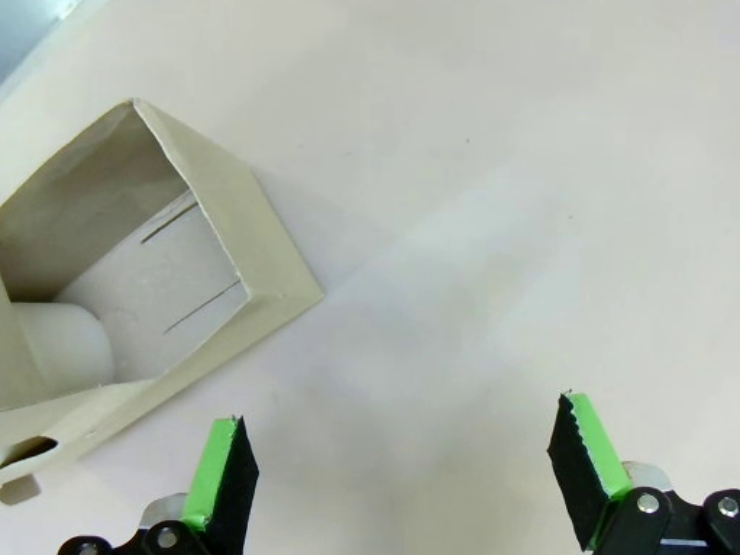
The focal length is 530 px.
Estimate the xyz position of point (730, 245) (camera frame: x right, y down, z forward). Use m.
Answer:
(0.176, -0.017, 0.215)

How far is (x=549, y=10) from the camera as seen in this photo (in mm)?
238

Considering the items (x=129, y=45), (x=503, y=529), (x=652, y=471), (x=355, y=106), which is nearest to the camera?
(x=652, y=471)

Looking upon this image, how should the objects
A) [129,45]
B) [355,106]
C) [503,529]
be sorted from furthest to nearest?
[129,45] → [355,106] → [503,529]

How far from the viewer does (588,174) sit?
22.8cm

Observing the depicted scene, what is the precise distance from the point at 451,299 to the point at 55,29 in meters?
1.796

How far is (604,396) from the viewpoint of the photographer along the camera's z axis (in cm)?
21.9

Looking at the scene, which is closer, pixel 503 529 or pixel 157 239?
pixel 503 529

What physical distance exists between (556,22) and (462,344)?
0.557 feet

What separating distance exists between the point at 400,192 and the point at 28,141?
0.240 meters

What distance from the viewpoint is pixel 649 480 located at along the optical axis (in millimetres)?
96

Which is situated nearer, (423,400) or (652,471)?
(652,471)

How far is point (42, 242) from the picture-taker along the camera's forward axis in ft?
0.689

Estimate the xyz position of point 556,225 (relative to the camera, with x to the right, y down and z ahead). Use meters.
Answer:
(0.085, -0.024, 0.229)

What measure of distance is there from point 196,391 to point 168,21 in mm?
212

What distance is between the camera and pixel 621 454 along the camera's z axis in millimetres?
215

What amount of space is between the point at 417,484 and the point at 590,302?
0.115 meters

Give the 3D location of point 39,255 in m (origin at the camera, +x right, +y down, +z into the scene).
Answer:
(-0.158, -0.011, 0.217)

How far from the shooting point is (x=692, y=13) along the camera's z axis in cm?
22.6

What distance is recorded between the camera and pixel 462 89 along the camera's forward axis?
241 millimetres

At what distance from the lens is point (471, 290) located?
0.232 metres

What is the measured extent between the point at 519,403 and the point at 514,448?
0.82 inches

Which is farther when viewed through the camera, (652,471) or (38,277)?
(38,277)
